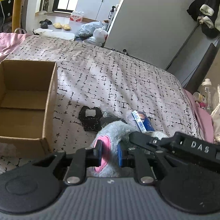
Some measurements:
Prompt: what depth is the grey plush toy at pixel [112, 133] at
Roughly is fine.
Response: 6 inches.

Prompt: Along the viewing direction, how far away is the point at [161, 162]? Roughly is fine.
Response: 3 inches.

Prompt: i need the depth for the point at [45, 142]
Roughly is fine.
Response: 6 inches.

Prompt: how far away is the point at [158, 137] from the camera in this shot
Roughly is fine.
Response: 12 inches.

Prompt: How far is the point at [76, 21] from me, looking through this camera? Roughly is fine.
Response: 74 inches.

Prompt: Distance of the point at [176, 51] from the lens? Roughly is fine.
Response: 54 inches.

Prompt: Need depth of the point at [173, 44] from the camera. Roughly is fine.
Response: 51 inches.

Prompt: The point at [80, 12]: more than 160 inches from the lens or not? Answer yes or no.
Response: No.

